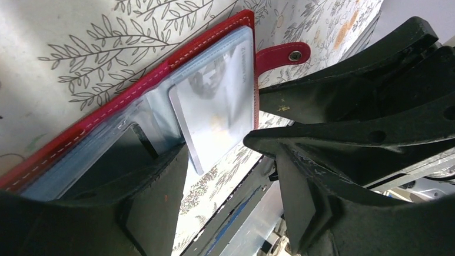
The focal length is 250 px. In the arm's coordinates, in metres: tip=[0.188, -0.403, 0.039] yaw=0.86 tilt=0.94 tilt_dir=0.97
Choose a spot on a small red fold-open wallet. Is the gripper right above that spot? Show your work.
Small red fold-open wallet: pixel (189, 104)
Spot straight below the gripper: (209, 135)
Offset right in the image ~ -0.011 m
Offset up in the image ~ 0.033 m
Image right, in the arm's axes = (cos(yaw), sin(yaw)) = (cos(0.86), sin(0.86)) = (0.652, 0.758)
Image up, in the arm's axes = (-sin(yaw), cos(yaw)) = (-0.758, 0.652)
Move = offset right * image right + offset up * image up = -0.011 * (0.652, 0.758) + 0.033 * (-0.758, 0.652) = (-0.032, 0.013) m
Target = tip + move = (0.188, -0.403) + (-0.032, 0.013) = (0.156, -0.390) m
Length of the move = sqrt((-0.032)**2 + 0.013**2) = 0.035 m
Lined up (within 0.02 m)? 0.035 >= 0.02, so no
